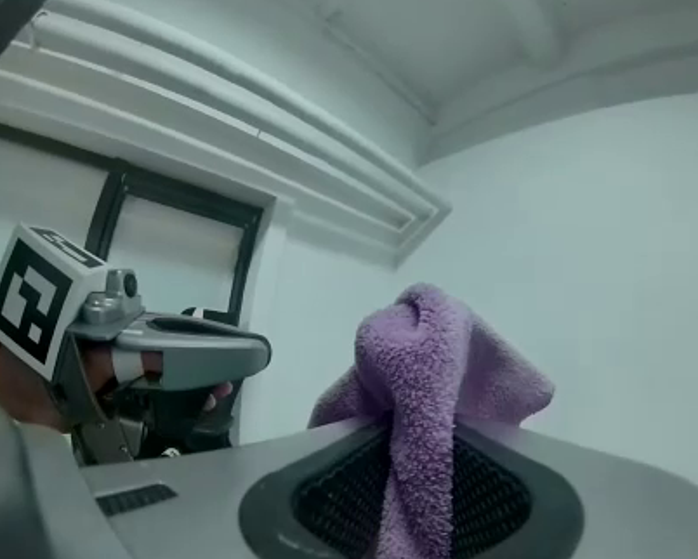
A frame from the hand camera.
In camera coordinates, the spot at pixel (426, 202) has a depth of 1.76 m.
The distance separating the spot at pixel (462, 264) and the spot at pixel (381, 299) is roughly 0.70 m.
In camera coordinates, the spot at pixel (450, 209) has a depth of 1.78 m.
